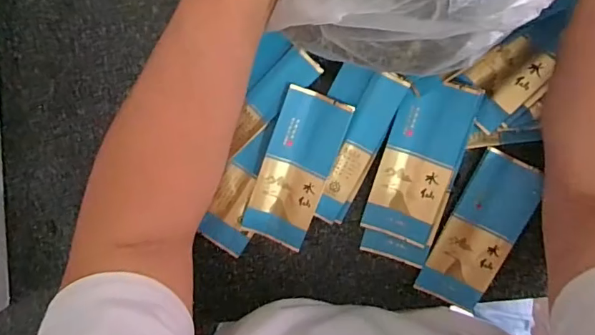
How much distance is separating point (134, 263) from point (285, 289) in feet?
0.476

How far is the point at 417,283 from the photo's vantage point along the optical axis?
392 mm

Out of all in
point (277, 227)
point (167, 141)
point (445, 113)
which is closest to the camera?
point (167, 141)

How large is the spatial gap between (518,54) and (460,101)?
54mm

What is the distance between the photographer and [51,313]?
11.50 inches

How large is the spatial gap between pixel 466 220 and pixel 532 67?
12.7 cm

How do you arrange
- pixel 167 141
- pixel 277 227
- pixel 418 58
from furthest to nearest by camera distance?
pixel 277 227
pixel 167 141
pixel 418 58

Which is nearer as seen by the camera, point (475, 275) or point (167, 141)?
point (167, 141)

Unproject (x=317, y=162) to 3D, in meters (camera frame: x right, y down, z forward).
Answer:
(0.016, -0.004, 0.376)

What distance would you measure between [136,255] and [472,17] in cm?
24.6

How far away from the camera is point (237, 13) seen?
257mm

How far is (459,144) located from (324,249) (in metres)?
0.141

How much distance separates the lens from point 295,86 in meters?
0.364

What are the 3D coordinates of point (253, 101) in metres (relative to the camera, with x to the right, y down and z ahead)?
(-0.035, -0.053, 0.378)

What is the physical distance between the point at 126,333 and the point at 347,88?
0.751ft

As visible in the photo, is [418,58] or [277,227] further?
[277,227]

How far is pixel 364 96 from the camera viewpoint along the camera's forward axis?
14.20 inches

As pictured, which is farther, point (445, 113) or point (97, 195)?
point (445, 113)

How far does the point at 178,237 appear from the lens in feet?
1.096

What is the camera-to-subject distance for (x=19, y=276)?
0.435 meters

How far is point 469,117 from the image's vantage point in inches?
13.79

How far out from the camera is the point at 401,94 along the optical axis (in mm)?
362

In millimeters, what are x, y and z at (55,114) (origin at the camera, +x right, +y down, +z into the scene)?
(-214, -47, 415)
